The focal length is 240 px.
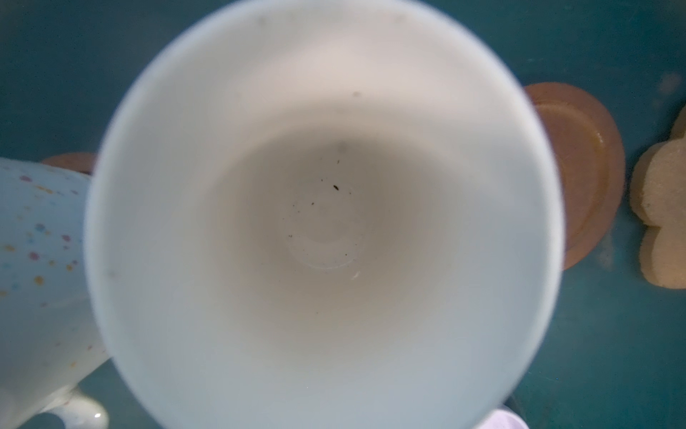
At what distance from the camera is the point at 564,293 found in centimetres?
16.4

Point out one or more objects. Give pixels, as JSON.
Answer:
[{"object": "speckled cream-white cup", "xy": [36, 252]}]

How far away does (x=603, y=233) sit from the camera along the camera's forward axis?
15.0 centimetres

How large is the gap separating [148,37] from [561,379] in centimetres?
33.1

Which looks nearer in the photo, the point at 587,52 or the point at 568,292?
the point at 587,52

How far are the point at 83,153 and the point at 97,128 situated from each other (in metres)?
0.01

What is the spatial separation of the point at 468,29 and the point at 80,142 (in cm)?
22.7

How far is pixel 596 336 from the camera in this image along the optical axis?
17.0 cm

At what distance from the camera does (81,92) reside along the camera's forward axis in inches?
5.19

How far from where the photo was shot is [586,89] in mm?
146

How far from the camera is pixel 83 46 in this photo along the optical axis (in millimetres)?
129

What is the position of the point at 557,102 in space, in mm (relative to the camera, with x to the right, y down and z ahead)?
(127, -73, 139)

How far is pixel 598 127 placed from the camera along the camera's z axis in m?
0.14

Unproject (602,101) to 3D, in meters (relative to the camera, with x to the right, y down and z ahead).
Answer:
(0.161, -0.078, 0.148)

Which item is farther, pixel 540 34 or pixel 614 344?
pixel 614 344

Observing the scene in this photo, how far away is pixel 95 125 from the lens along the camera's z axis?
0.441 feet

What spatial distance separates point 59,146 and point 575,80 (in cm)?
30.1
